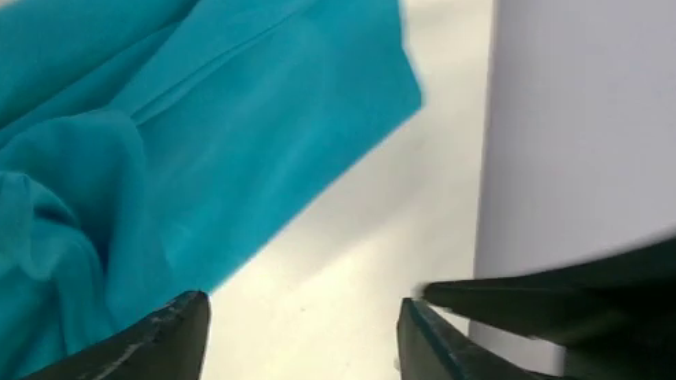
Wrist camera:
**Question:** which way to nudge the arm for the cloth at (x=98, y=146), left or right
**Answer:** left

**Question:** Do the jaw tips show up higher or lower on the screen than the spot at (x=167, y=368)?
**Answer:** higher

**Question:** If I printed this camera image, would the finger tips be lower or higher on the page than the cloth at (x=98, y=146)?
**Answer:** lower

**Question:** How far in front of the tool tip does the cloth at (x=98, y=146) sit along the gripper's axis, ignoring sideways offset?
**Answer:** 7.6 centimeters

